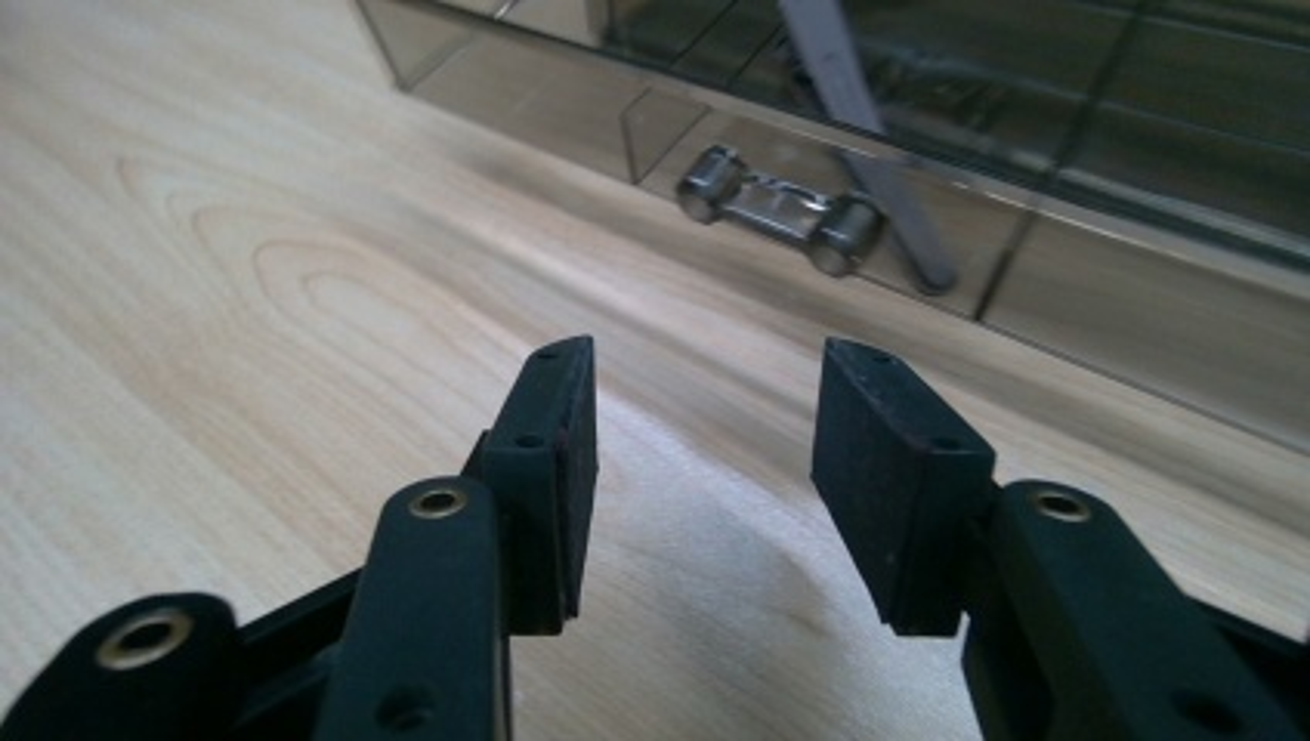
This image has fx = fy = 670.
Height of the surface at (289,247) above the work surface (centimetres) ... 0.0
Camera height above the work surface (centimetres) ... 11.8
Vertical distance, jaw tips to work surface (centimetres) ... 2.4
